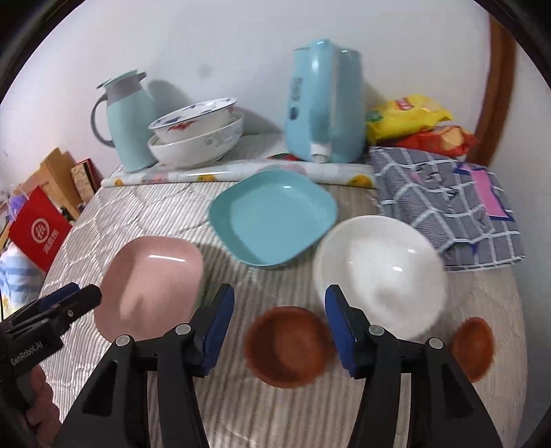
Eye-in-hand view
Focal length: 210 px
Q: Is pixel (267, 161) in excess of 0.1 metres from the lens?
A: yes
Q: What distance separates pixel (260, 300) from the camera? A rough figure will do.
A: about 0.21 metres
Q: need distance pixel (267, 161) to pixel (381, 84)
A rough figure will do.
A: about 0.30 metres
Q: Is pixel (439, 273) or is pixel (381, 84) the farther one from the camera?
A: pixel (381, 84)
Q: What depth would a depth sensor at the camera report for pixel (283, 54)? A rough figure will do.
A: about 0.31 metres
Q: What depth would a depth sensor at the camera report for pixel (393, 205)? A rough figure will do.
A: about 0.23 metres
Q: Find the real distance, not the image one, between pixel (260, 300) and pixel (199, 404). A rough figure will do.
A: about 0.13 metres
